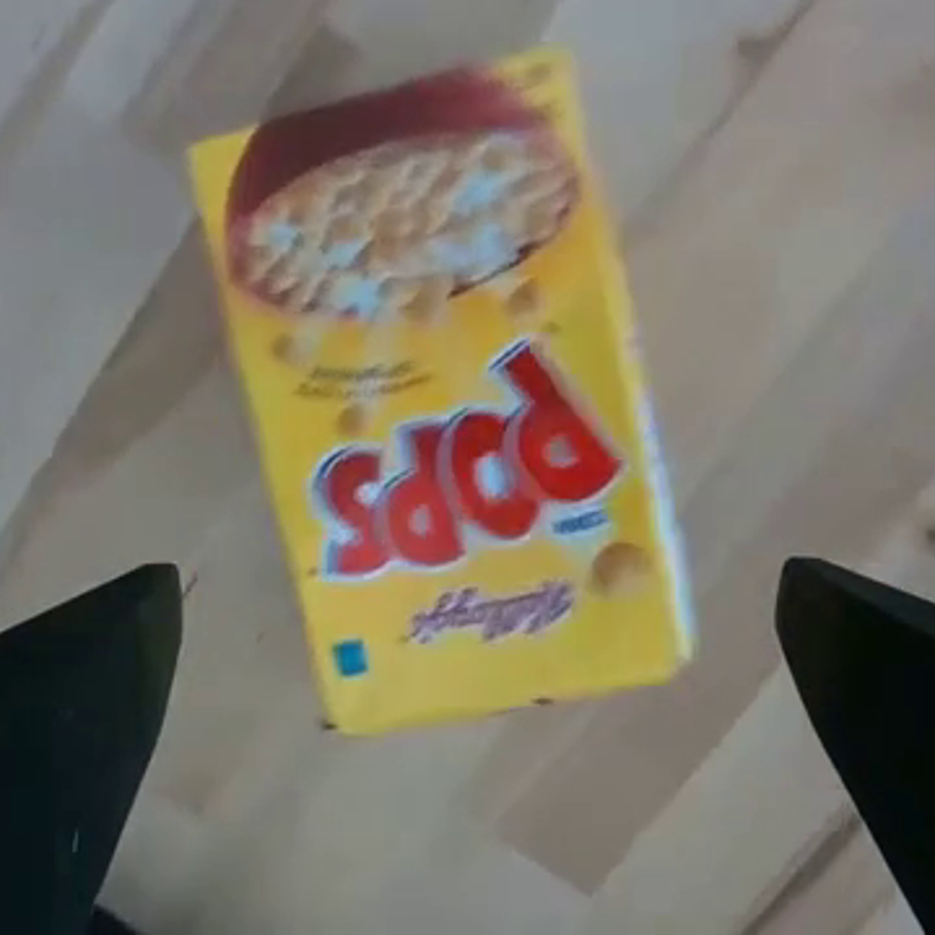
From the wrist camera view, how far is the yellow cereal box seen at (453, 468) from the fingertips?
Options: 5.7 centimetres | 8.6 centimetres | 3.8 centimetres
5.7 centimetres
